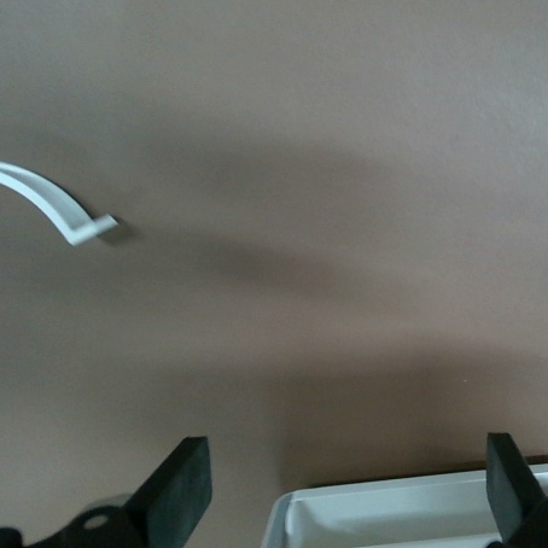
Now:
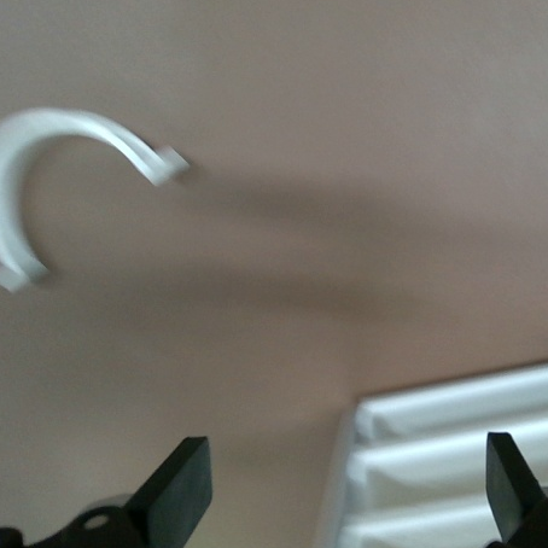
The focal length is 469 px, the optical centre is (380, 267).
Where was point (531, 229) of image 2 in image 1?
[484, 335]
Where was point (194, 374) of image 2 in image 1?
[108, 447]
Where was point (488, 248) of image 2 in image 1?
[438, 349]
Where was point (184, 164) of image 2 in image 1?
[113, 224]
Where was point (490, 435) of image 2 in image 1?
on the gripper
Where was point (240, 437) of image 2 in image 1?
hidden
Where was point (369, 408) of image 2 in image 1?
[298, 498]
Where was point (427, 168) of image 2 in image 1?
[384, 264]
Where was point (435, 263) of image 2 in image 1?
[381, 359]
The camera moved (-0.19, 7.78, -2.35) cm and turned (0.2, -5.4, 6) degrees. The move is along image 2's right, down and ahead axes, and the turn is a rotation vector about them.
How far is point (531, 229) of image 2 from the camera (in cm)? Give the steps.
Same point in image 1: (484, 335)
Lens distortion: small
With the camera's turn undone = (484, 335) rotated by (-0.2, 5.4, -6) degrees = (538, 325)
Disparity in y = 325 − 229 = 96 px
Pixels from centre = 325 − 267 = 58 px
Depth = (focal length × move down − pixels from centre × move ahead) ÷ disparity = (469 × 7.78 − 58 × (-2.35)) ÷ 96 = (3648.82 − (-136.3)) ÷ 96 = 3785.12 ÷ 96 = 39.4 cm
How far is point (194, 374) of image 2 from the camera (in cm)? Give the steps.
Same point in image 1: (108, 447)
Lens distortion: small
With the camera's turn undone = (108, 447) rotated by (-0.2, 5.4, -6) degrees = (183, 465)
Disparity in y = 465 − 374 = 91 px
Pixels from centre = 465 − 267 = 198 px
Depth = (focal length × move down − pixels from centre × move ahead) ÷ disparity = (469 × 7.78 − 198 × (-2.35)) ÷ 91 = (3648.82 − (-465.3)) ÷ 91 = 4114.12 ÷ 91 = 45.2 cm
